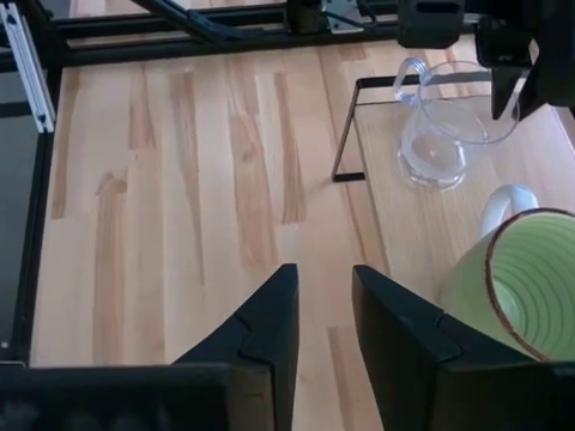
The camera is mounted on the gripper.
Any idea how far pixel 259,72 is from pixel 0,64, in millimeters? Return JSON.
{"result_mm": 373}
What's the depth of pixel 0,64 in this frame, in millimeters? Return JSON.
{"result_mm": 569}
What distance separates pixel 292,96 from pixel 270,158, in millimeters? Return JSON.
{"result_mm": 110}
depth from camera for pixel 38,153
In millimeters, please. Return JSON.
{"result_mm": 523}
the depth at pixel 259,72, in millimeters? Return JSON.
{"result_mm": 582}
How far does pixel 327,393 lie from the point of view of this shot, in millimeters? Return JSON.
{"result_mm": 416}
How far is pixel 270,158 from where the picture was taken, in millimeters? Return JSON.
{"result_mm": 526}
